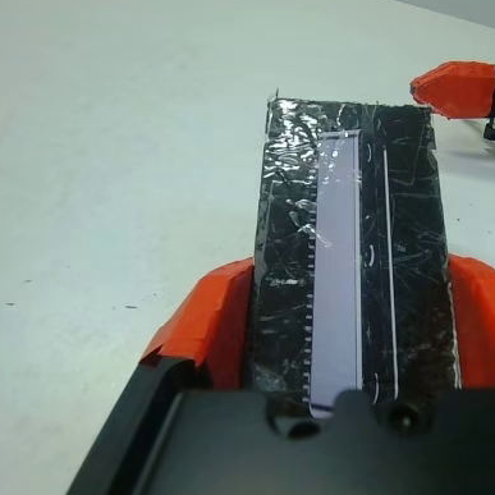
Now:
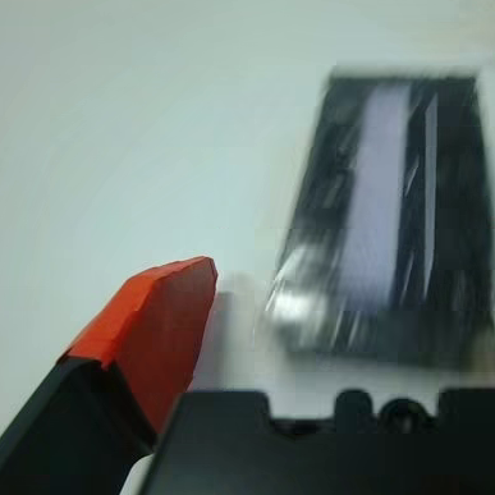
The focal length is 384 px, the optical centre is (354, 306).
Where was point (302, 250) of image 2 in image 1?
moved
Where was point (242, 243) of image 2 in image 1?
hidden
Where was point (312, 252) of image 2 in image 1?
moved
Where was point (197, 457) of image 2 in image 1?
on the gripper
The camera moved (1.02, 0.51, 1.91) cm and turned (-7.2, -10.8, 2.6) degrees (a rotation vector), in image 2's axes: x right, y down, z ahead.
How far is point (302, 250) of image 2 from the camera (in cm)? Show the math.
In image 1: it moved, so can't triangulate
Estimated depth: about 12.3 cm
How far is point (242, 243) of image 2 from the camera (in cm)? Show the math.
In image 1: hidden, so can't triangulate
Estimated depth: about 15.6 cm
